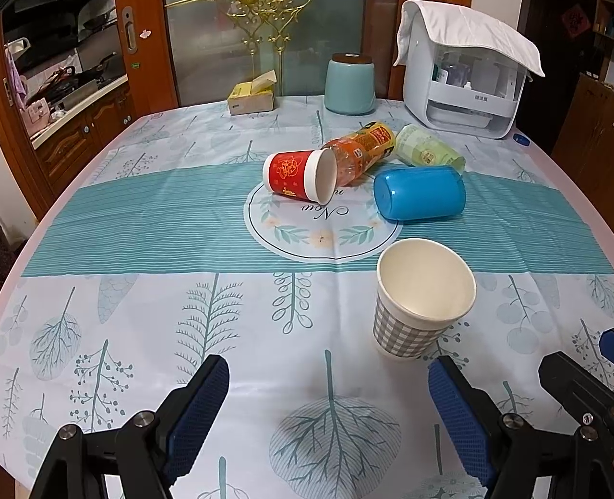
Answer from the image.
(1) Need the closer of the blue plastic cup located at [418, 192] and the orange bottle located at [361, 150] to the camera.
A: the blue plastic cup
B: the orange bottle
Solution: A
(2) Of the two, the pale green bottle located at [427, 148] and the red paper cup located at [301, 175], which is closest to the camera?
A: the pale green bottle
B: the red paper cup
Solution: B
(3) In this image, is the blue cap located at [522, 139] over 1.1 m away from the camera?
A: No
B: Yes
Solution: A
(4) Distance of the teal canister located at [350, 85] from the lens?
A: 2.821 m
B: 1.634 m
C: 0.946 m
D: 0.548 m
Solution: D
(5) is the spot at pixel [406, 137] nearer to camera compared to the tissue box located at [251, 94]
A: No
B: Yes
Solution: B
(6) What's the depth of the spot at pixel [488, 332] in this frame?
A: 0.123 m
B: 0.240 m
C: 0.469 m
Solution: B
